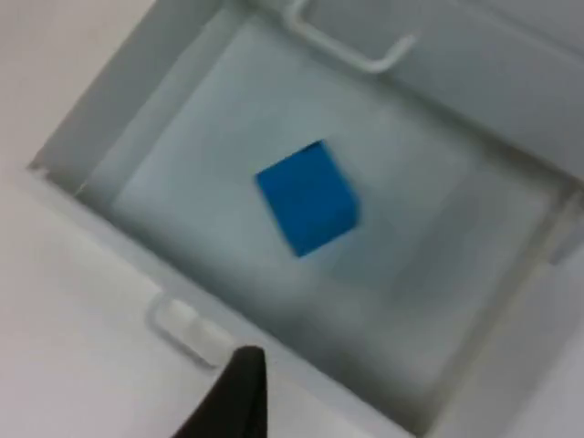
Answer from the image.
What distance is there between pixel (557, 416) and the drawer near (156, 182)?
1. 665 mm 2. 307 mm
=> 2.
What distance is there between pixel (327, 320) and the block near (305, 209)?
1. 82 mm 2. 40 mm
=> 1.
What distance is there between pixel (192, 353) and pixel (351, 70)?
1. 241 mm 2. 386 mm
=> 1.
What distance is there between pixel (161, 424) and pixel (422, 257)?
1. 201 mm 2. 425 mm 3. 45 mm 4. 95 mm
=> 1.
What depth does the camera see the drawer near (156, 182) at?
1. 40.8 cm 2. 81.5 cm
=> 1.
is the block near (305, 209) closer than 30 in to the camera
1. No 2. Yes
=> 2.
